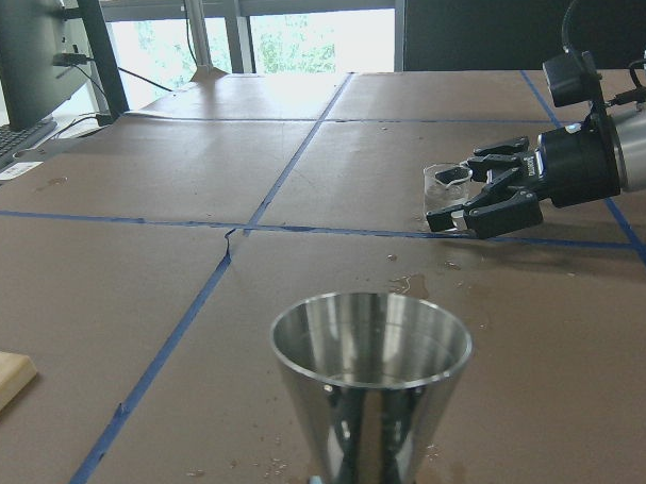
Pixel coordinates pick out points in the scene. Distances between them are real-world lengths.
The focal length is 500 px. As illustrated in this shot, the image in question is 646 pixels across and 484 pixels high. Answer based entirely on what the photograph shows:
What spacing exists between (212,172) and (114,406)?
1.383ft

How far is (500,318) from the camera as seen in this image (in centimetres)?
40.1

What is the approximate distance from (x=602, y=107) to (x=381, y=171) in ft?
0.979

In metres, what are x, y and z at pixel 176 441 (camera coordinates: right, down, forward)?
(-0.094, 0.128, 0.317)

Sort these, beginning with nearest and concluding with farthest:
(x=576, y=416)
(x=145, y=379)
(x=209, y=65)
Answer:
(x=576, y=416) < (x=145, y=379) < (x=209, y=65)

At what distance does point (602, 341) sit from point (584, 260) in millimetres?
116

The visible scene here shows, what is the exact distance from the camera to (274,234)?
542mm

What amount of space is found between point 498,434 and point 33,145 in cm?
121.9

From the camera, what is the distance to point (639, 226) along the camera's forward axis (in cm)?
51.2

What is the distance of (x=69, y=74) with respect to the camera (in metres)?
1.002

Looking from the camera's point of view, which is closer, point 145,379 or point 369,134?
point 145,379

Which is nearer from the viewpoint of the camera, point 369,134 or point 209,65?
point 369,134

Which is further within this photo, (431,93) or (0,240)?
(431,93)

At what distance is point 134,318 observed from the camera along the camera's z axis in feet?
1.404

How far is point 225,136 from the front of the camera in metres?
0.842

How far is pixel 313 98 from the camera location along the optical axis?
103.3 cm

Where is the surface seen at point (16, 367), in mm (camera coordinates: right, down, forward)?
(-222, 91, 359)

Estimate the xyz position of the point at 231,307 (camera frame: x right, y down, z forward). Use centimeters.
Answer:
(-8.0, 5.8, 43.4)

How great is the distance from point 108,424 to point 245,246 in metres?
0.233

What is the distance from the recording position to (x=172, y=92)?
114.7 centimetres

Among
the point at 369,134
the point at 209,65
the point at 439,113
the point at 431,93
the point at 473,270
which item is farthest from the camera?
the point at 209,65

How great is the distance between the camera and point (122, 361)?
0.383m

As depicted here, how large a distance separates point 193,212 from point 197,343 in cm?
24.1
